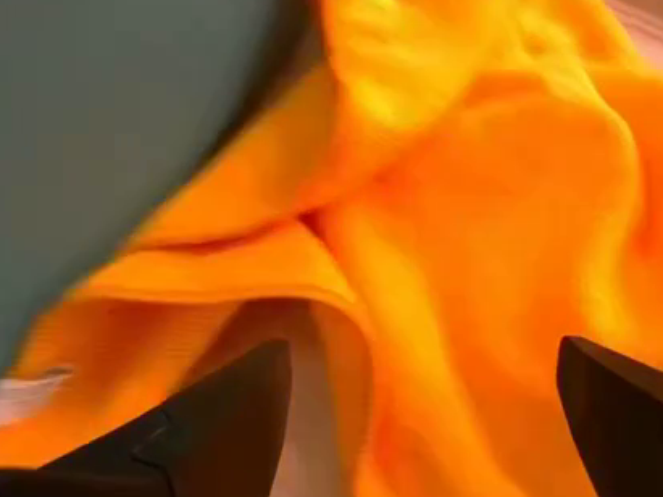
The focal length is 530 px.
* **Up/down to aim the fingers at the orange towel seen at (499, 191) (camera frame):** up
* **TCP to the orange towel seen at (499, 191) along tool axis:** 2.3 inches
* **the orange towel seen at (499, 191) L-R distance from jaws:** 1.0 inches right
